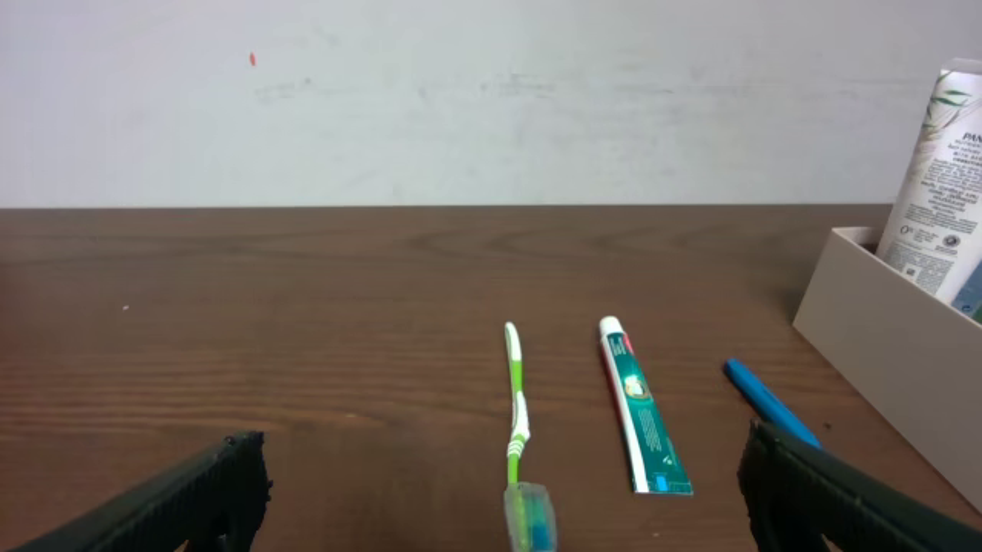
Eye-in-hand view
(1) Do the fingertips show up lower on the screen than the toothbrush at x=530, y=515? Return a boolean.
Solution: False.
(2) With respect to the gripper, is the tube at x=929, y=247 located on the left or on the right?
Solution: Pretty sure it's right.
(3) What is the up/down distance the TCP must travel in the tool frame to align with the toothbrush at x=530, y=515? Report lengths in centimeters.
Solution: 14.8 centimeters down relative to the gripper axis.
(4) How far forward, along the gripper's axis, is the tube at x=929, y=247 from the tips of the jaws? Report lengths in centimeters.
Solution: Estimated 22.8 centimeters.
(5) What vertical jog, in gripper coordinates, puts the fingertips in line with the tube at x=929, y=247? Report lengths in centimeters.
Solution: Move the gripper 5.2 centimeters down.
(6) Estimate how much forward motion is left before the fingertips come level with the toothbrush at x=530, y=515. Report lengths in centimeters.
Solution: Something like 10.2 centimeters.
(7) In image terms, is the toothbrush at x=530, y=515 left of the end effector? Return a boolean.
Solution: False
